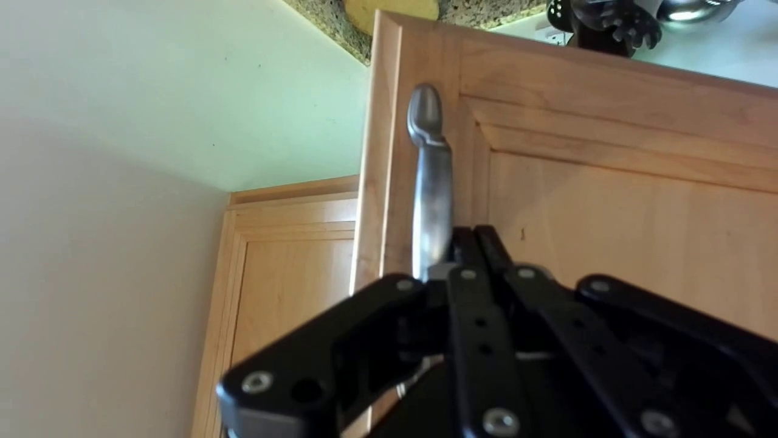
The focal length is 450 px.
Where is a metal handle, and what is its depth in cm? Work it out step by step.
Position in the image: (433, 188)
Opposite edges: (416, 183), (453, 181)
Apparent size = sqrt((453 - 416)^2 + (183 - 181)^2) = 37 px
Actual size: about 1.3 cm
Depth = focal length * actual size / apparent size = 450 * 1.3 / 37 = 15.8 cm
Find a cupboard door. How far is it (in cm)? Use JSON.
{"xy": [608, 201], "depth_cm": 20.1}
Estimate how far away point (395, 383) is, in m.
0.120
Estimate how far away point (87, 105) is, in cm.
57.4
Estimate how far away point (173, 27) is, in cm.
67.9
